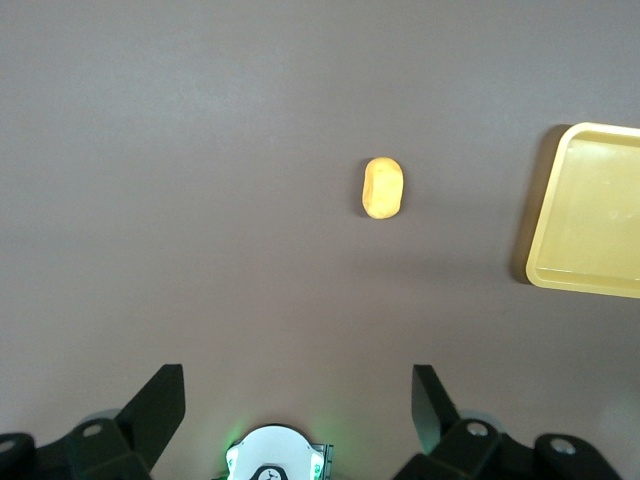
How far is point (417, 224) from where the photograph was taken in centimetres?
63.3

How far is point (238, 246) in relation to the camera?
2.121 feet

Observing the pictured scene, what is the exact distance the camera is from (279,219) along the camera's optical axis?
2.082 feet

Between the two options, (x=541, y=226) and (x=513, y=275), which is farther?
(x=513, y=275)

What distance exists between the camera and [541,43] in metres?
0.560

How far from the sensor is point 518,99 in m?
0.580

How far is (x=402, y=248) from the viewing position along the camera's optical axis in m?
0.644

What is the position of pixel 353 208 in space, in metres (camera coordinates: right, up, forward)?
(0.049, 0.058, 0.629)

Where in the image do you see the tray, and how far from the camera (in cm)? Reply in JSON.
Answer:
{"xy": [589, 211], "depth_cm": 62.2}

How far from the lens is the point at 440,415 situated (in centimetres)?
11.6

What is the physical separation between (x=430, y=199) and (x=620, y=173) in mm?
300

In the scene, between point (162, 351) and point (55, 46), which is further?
point (162, 351)

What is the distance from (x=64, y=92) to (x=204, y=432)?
0.637 metres

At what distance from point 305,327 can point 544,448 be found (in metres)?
0.600

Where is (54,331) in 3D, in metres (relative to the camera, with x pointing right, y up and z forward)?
(-0.484, -0.157, 0.692)

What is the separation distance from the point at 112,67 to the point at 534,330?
0.809 m

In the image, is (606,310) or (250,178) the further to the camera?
(606,310)

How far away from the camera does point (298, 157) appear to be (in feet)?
1.998
